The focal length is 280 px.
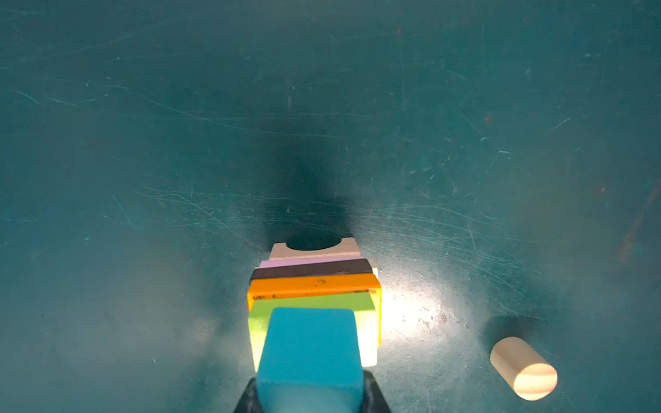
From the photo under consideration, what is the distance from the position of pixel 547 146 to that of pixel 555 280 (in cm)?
9.6

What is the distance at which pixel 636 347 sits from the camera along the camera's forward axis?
0.24m

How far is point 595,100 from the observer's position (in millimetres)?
201

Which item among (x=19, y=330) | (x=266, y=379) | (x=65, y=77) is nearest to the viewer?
(x=266, y=379)

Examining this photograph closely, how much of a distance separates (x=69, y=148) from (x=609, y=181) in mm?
371

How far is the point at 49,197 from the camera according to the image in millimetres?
184

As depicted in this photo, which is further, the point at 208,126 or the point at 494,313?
the point at 494,313

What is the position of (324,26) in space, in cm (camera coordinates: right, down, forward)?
(-0.5, -10.2, 17.8)

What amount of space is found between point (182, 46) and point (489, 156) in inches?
8.30

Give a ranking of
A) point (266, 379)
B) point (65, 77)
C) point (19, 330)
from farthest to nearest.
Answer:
point (19, 330) → point (65, 77) → point (266, 379)

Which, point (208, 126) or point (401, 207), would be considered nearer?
point (208, 126)

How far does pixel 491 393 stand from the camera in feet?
0.81

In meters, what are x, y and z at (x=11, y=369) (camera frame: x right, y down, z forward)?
(-0.276, 0.130, 0.209)

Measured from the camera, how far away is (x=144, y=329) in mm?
211

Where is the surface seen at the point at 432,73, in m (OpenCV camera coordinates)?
(0.063, -0.077, 0.189)

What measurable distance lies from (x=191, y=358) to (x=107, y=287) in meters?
0.09

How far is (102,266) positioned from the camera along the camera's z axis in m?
0.20

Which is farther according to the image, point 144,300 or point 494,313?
point 494,313

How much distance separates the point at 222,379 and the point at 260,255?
11.3cm

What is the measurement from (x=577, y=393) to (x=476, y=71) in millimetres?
265

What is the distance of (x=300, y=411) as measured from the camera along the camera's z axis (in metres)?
0.08

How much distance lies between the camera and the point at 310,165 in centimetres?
19.5

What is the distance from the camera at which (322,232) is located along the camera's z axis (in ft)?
0.68
